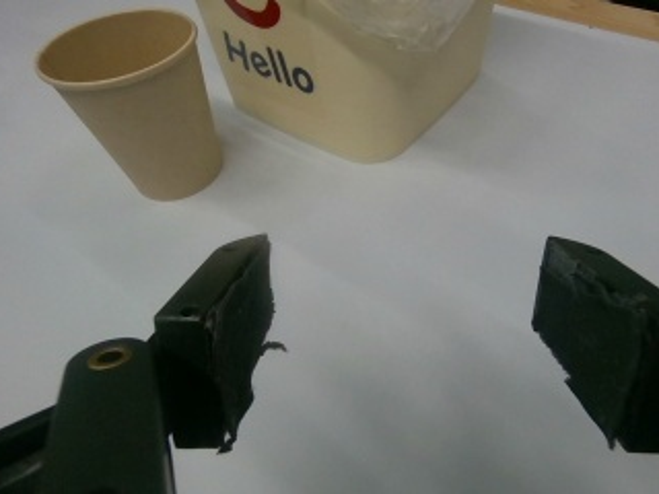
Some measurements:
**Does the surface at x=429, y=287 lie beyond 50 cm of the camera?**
No

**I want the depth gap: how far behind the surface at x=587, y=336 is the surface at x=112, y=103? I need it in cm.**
The gap is 12.7 cm.

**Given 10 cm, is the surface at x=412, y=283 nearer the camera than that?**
No

